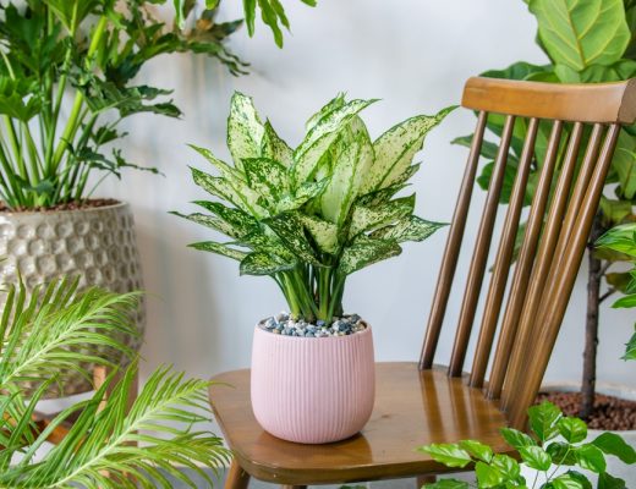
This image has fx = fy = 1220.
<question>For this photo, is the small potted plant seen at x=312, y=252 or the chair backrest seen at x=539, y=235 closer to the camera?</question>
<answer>The small potted plant.</answer>
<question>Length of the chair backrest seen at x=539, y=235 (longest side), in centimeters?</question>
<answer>About 46.0 cm.</answer>
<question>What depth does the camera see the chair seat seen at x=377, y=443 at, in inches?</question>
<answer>About 62.9 in.</answer>
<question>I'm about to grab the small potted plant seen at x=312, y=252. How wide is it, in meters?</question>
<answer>About 0.304 m.</answer>
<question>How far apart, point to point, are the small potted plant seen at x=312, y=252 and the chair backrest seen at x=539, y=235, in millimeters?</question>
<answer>About 486 mm.</answer>
